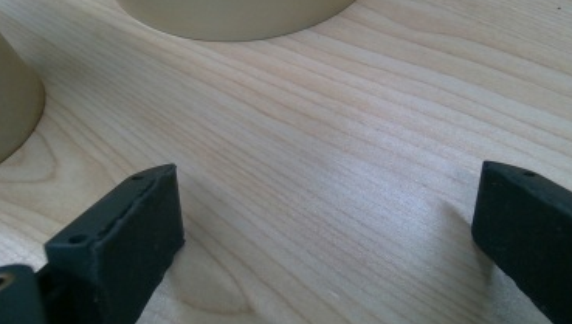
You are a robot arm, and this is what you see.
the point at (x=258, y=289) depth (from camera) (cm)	9.3
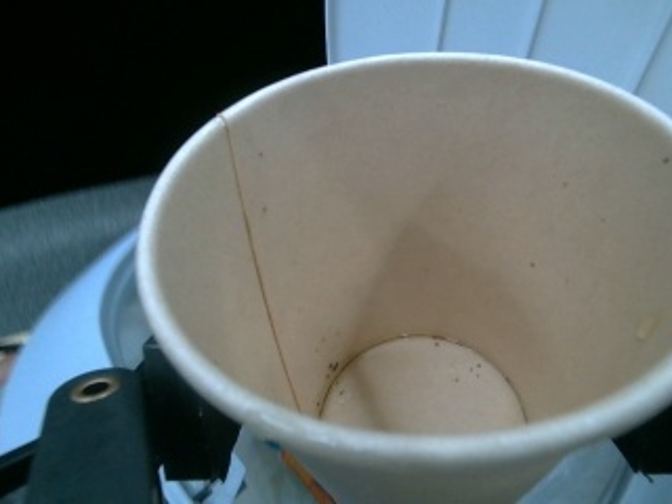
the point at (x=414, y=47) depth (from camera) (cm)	16.3
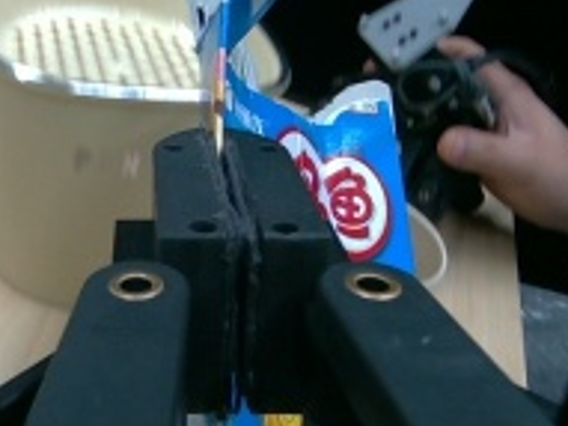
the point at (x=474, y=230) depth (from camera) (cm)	48.6
